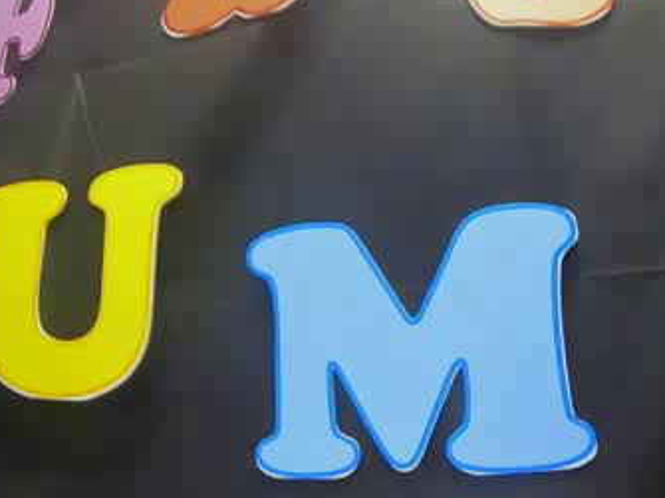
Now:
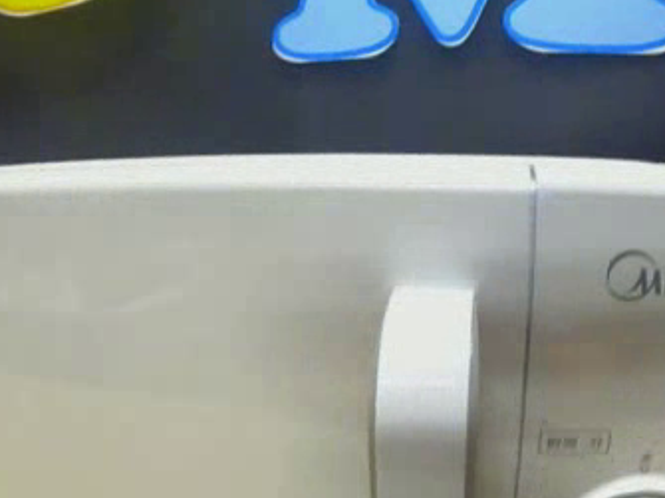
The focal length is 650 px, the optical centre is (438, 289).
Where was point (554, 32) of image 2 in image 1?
[488, 459]
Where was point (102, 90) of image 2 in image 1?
[112, 477]
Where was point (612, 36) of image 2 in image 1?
[537, 458]
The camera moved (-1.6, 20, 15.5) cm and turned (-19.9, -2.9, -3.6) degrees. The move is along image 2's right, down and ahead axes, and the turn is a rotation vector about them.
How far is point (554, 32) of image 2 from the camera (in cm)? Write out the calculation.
Match in image 1: (488, 459)
Lens distortion: too large to triangulate
Depth by eye ≈ 46.7 cm
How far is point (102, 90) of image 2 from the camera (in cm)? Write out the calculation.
Match in image 1: (112, 477)
Lens distortion: too large to triangulate
Depth by eye ≈ 52.8 cm
